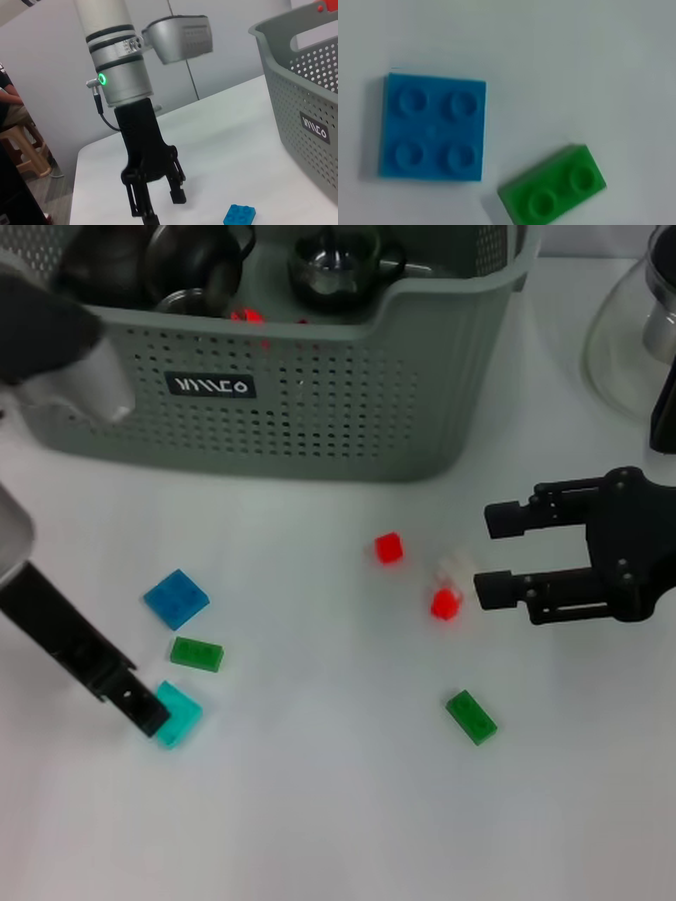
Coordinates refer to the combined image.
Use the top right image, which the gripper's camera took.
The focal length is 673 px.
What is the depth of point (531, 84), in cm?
22.3
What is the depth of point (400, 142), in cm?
20.2
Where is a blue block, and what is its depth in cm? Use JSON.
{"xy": [432, 125], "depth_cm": 20.6}
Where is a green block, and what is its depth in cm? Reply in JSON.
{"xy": [552, 189], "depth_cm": 21.2}
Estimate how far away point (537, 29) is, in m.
0.226
